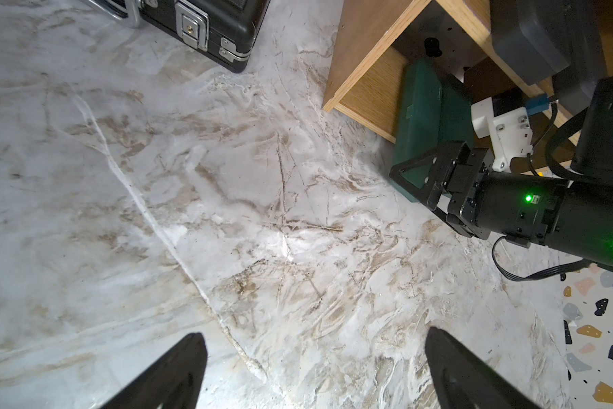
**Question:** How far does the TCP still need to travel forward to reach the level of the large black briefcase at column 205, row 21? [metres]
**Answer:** About 0.196 metres.

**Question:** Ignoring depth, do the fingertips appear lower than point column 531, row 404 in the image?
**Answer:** No.

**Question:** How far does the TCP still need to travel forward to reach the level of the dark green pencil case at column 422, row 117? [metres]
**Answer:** About 0.282 metres.

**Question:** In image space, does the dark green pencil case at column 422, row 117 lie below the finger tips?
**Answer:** No.

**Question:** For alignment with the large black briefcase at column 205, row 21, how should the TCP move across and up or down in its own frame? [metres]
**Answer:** Left by 0.099 metres and up by 0.139 metres.

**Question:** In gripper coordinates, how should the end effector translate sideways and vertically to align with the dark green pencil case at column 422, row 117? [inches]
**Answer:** Right by 5.9 inches and up by 2.1 inches.

